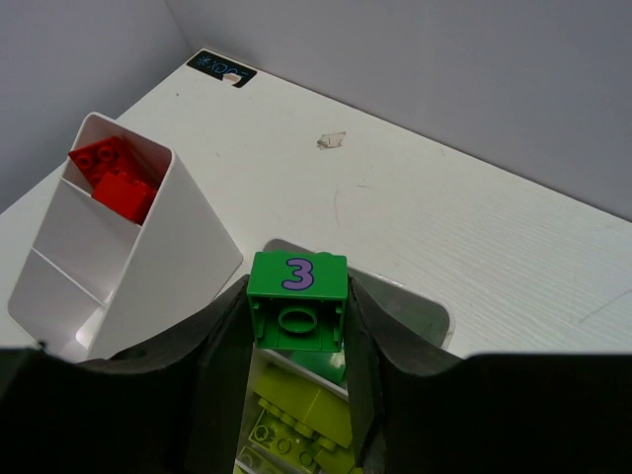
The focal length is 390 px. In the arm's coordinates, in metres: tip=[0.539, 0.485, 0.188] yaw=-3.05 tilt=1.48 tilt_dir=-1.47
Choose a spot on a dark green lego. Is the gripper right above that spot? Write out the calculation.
Dark green lego: at (297, 290)
Spot straight below the gripper: (299, 285)
Error right in the picture ~ 0.004 m
Error up in the picture ~ -0.012 m
Picture right, in the arm's axes = (cos(yaw), sin(yaw)) = (cos(-3.05), sin(-3.05)) = (-0.996, -0.091)
Picture up, in the arm's axes = (-sin(yaw), cos(yaw)) = (0.091, -0.996)
Move = error right * picture right + error up * picture up = 0.004 * (-0.996, -0.091) + (-0.012) * (0.091, -0.996) = (-0.005, 0.012) m
Goal = tip + move = (0.539, 0.485) + (-0.005, 0.012) = (0.534, 0.497) m
Distance to move = sqrt((-0.005)**2 + 0.012**2) = 0.013 m
Lined up (within 0.02 m)? 0.013 < 0.02, so yes
